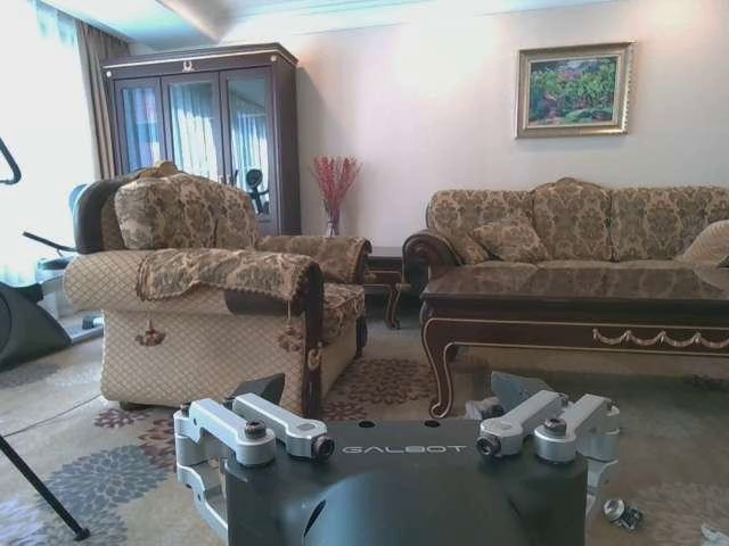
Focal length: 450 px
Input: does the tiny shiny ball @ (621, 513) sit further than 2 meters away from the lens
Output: no
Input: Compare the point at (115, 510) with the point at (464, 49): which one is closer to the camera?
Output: the point at (115, 510)
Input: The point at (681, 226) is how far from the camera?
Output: roughly 3.02 meters
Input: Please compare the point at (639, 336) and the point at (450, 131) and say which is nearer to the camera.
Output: the point at (639, 336)
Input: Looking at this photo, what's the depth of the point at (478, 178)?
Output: roughly 3.60 meters
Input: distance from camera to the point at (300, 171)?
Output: roughly 3.89 meters
